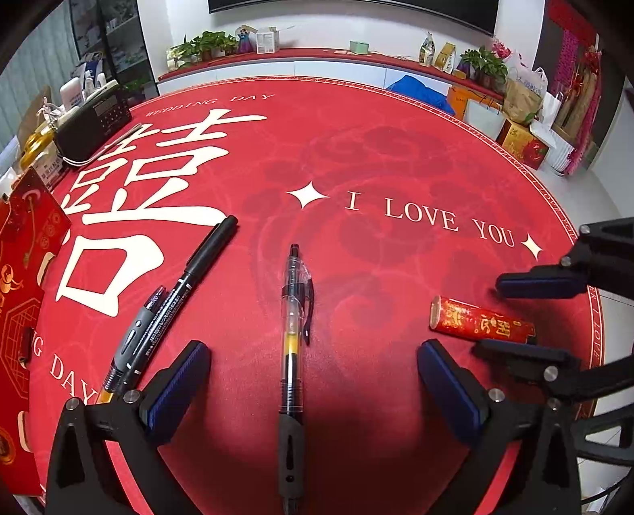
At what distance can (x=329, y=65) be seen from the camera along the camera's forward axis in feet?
3.819

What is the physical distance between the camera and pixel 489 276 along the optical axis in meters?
0.136

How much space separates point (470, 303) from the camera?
12.5cm

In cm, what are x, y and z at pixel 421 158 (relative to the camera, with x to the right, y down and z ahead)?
(9.9, -9.5, 20.7)

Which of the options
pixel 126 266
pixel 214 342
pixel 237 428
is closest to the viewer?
pixel 237 428

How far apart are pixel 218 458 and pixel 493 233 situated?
22.8 centimetres

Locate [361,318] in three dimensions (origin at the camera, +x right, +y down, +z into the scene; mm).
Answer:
(23, 31, 121)

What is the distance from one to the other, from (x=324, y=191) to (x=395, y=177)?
0.204 ft

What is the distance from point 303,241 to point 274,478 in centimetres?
12.9

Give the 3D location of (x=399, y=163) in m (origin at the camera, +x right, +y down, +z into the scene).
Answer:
(0.072, -0.083, 0.198)

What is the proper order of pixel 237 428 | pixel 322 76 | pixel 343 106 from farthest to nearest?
pixel 322 76 > pixel 343 106 > pixel 237 428

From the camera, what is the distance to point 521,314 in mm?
120

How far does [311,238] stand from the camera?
0.490 ft

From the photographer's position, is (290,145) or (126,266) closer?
(126,266)

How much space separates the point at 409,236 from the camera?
152 mm

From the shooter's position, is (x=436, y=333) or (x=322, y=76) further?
(x=322, y=76)

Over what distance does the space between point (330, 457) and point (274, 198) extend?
16.0 centimetres

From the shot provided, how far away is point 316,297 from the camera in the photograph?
128 millimetres

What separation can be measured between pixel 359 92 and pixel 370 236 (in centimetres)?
29.1

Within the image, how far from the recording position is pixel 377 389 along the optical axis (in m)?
0.101

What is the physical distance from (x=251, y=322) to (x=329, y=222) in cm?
7.8

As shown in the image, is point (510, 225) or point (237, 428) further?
point (510, 225)

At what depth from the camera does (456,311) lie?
0.371ft
